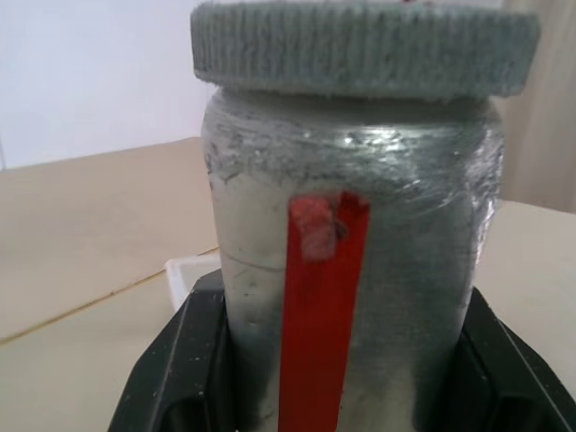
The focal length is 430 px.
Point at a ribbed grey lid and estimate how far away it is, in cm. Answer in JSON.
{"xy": [467, 59], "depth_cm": 5.4}
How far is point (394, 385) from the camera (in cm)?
6.6
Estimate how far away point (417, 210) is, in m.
0.056
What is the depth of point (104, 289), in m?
0.323
